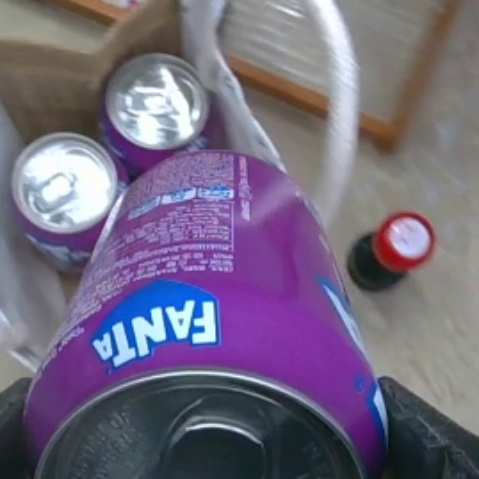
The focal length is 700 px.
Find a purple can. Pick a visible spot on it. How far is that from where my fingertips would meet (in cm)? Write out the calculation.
Where the fingertips would meet: at (207, 390), depth: about 15.0 cm
Purple can: at (207, 414), depth: about 10.8 cm
Ahead = object depth - fingertip depth = 10.8 - 15.0 = -4.2 cm
Right of the fingertips: about 0.0 cm
Down from the fingertips: about -0.1 cm
Distance = sqrt(ahead^2 + right^2 + down^2) = sqrt((-4.2)^2 + 0.0^2 + (-0.1)^2) = 4.2 cm
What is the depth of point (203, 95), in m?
0.376
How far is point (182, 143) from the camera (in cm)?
37.3
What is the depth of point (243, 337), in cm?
10.9
